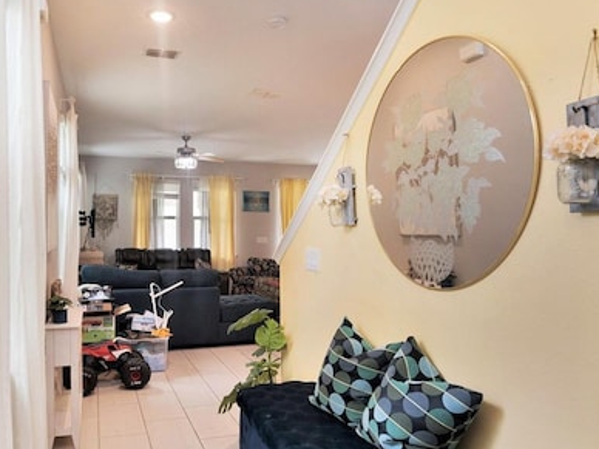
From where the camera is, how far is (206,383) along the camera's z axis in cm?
409

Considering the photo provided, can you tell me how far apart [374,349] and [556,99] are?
1.22 metres

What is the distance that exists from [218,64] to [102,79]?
1.13m

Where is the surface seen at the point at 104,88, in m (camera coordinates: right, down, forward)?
(-1.89, -1.31, 4.32)

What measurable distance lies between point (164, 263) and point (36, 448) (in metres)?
7.03

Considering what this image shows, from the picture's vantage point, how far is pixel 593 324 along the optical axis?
1309 mm

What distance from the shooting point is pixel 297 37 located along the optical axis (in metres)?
3.36

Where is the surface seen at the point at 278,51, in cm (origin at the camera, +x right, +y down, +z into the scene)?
(-18, -133, 361)

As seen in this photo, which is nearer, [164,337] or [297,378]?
[297,378]

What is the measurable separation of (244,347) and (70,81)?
3443 millimetres

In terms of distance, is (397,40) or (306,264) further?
(306,264)

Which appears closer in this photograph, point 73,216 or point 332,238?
point 332,238

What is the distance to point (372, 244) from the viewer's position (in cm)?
223

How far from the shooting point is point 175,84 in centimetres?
427

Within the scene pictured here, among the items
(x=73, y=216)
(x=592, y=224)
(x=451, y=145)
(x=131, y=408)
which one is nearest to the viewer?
(x=592, y=224)

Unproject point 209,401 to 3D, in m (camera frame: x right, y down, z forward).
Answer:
(-0.73, 1.42, 3.62)

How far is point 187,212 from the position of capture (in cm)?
900

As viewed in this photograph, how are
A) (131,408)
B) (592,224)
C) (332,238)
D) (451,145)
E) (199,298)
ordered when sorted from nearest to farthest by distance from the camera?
1. (592,224)
2. (451,145)
3. (332,238)
4. (131,408)
5. (199,298)

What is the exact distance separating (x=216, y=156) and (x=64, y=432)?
632cm

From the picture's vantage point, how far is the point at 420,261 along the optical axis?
1.93 metres

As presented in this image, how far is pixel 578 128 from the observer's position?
126 centimetres

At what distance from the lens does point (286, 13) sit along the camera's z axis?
9.75 feet

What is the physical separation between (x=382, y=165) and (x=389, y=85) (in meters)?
0.35
